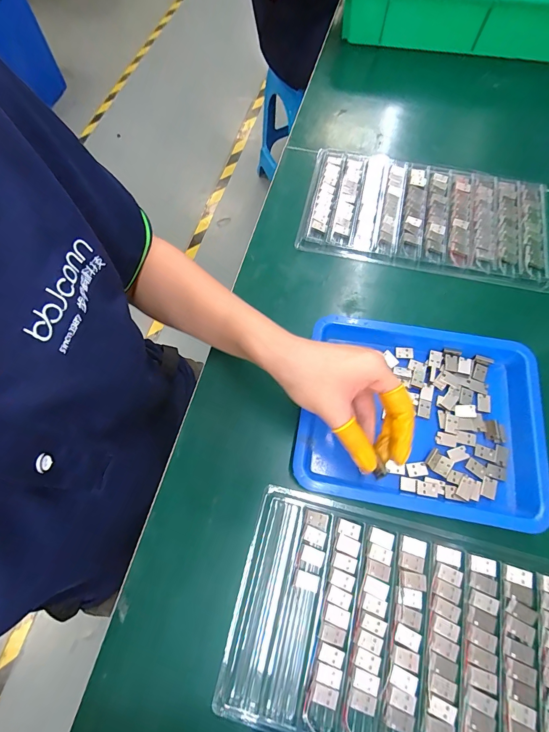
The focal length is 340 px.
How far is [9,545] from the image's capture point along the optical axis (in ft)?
0.598

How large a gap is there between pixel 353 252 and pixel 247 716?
44.2cm

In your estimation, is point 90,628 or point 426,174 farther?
point 90,628

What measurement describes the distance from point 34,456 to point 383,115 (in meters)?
0.612

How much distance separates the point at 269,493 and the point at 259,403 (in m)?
0.099

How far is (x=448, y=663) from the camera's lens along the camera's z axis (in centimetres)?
26.2

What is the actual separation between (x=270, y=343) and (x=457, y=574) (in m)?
0.244

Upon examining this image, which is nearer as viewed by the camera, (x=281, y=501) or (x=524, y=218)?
(x=281, y=501)

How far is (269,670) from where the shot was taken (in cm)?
26.6

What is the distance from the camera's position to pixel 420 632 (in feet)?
0.883

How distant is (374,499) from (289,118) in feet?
4.355

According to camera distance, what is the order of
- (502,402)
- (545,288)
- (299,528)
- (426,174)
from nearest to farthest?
1. (299,528)
2. (502,402)
3. (545,288)
4. (426,174)

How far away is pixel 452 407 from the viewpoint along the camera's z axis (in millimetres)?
330

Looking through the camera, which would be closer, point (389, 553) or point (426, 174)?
point (389, 553)

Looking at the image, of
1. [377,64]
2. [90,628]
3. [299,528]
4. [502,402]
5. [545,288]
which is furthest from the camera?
[90,628]

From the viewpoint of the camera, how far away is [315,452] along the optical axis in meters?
0.327

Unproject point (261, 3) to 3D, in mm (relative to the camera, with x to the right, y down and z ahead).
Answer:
(-32, -921, 846)

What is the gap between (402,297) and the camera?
1.276ft

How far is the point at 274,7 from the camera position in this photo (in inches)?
31.42

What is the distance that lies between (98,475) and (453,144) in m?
0.604

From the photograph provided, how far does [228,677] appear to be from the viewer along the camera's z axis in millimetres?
267

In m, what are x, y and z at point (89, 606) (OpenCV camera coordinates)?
(-0.237, 0.309, 0.437)

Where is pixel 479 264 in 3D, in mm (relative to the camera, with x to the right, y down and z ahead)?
(238, -118, 394)
